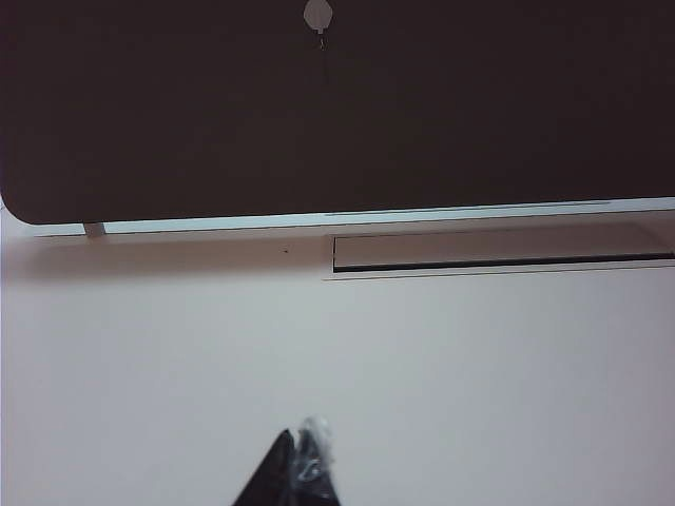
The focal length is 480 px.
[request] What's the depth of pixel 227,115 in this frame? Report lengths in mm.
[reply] 565
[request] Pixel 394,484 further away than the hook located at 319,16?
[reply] no
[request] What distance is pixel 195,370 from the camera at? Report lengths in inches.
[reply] 15.2
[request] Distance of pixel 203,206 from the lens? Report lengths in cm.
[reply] 61.5
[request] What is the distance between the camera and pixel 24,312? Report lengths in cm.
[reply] 48.2
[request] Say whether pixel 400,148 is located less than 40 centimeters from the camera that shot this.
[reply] no
